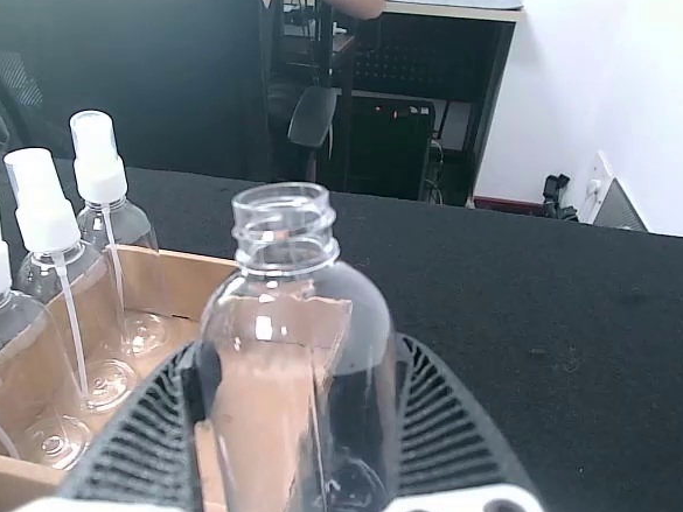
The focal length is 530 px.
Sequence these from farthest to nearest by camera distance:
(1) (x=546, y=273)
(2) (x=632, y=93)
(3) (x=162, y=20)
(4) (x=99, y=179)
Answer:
(2) (x=632, y=93) > (3) (x=162, y=20) > (1) (x=546, y=273) > (4) (x=99, y=179)

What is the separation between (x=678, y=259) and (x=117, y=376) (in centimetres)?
41.5

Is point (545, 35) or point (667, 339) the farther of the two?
point (545, 35)

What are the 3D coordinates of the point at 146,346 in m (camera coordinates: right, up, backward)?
(-0.121, -0.056, -0.324)

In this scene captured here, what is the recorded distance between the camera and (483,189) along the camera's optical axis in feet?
5.88

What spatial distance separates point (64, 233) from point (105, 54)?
0.58 metres

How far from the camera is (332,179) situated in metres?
1.46

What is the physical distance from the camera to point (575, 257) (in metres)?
0.42

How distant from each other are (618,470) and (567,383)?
0.06 meters

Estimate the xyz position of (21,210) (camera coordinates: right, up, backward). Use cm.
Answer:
(-13.7, 2.0, -22.4)

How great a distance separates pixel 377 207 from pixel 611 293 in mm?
197

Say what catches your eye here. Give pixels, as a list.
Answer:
- bottle [295,318]

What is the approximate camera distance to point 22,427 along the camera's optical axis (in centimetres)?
23.5

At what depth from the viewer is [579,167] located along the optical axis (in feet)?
5.09

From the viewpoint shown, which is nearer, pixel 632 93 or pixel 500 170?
pixel 632 93

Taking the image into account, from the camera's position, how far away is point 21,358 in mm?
215

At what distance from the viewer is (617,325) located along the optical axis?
14.14 inches

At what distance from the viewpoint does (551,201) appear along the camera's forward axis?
5.336 ft
